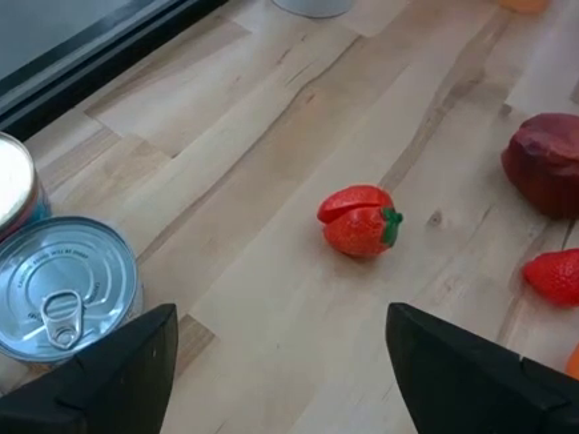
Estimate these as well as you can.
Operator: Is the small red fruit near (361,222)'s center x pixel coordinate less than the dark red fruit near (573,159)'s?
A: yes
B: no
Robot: A: yes
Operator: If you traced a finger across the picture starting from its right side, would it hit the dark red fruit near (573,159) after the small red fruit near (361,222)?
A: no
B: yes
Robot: A: no
